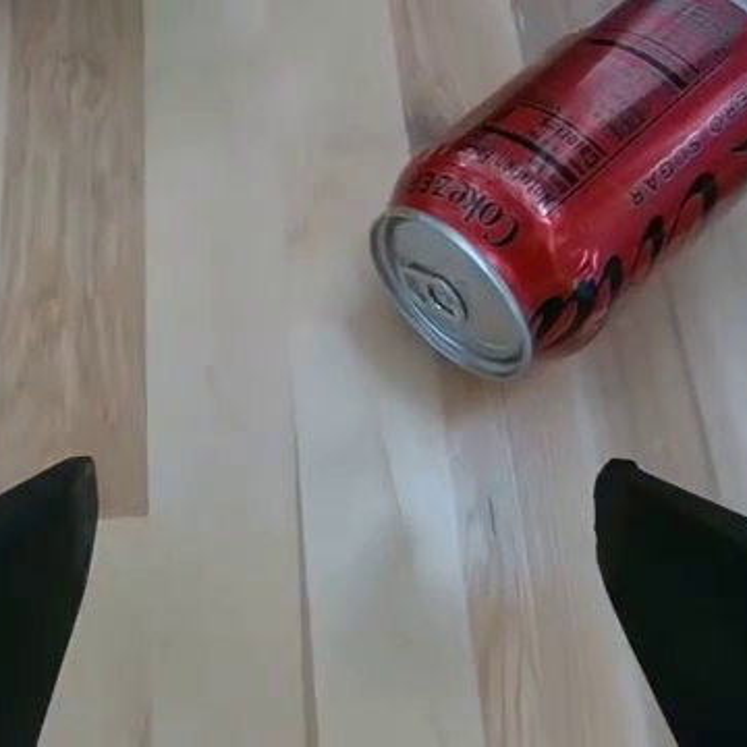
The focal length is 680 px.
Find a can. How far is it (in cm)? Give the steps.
Location: (609, 152)
Opposite edges: (535, 67), (693, 234)
Span in the image = sqrt((693 - 535)^2 + (234 - 67)^2) = 230 px
True span ≈ 5.5 cm
Distance = focal length * true span / span in the image = 680 * 5.5 / 230 = 16.3 cm
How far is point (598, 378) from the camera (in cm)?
20.0
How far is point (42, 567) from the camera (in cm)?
8.4
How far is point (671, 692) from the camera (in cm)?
8.6
